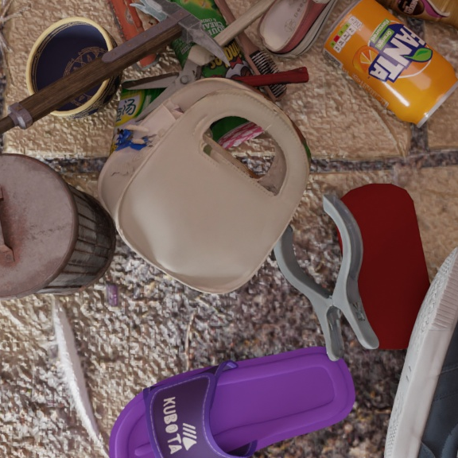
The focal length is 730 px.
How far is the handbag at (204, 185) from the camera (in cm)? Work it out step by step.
Opposite edges: (259, 92), (150, 263)
Real span ~ 20.7 cm
Apparent span = sqrt((259 - 150)**2 + (263 - 92)**2) = 203 px
Depth = focal length * real span / apparent span = 730 * 20.7 / 203 = 74.4 cm
